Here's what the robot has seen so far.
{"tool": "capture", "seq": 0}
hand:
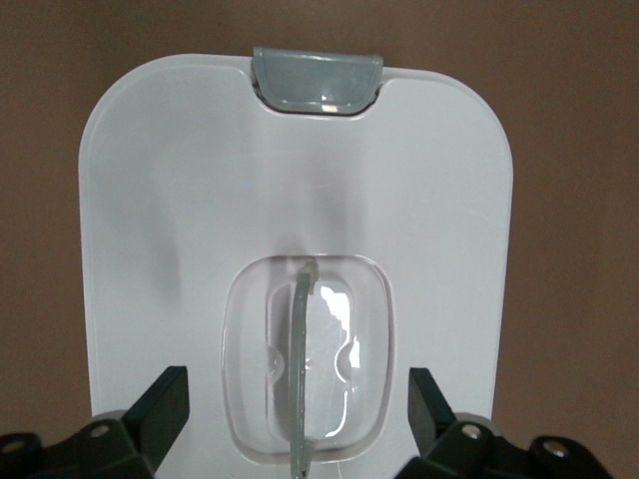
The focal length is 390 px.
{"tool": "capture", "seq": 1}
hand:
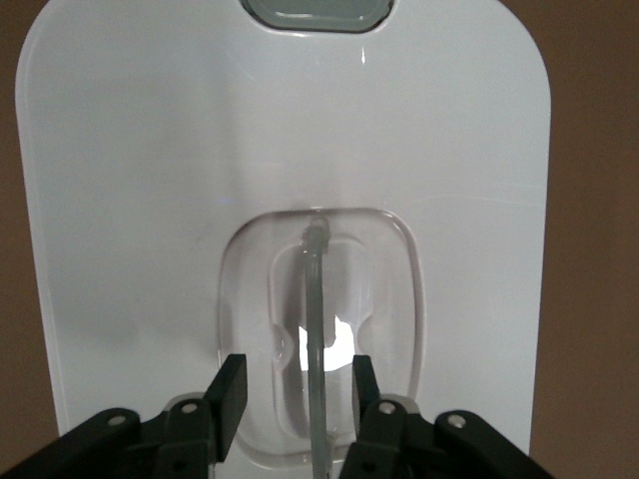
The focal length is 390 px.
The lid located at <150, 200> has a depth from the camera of 15.6 centimeters.
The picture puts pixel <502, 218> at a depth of 18.9 centimeters.
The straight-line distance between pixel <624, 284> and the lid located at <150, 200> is 45.5 centimeters.
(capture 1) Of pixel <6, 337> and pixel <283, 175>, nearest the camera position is pixel <283, 175>.
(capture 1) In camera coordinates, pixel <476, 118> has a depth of 17.8 centimeters.
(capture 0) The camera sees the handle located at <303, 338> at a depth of 19.9 centimeters.
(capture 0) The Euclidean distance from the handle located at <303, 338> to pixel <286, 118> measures 11.2 centimeters.
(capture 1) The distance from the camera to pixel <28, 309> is 28.4 centimeters.
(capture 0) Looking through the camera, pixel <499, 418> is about 41.8 centimeters away.
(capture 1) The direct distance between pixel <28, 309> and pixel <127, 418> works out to 23.7 centimeters.
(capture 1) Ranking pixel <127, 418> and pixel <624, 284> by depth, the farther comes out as pixel <624, 284>.
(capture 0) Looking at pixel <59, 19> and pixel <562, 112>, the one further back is pixel <562, 112>.
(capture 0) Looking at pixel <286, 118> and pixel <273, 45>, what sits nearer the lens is pixel <286, 118>.
